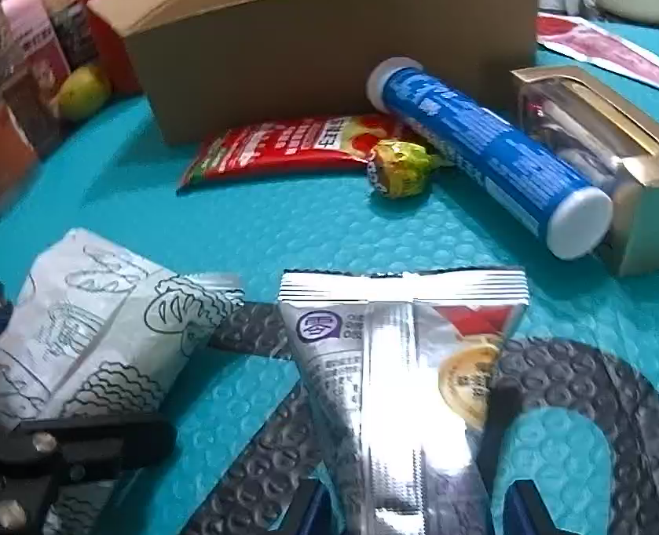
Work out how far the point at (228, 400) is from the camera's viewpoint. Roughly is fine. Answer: 6 inches
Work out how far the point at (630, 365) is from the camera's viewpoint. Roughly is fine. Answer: 5 inches
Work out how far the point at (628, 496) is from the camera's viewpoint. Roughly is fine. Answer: 4 inches
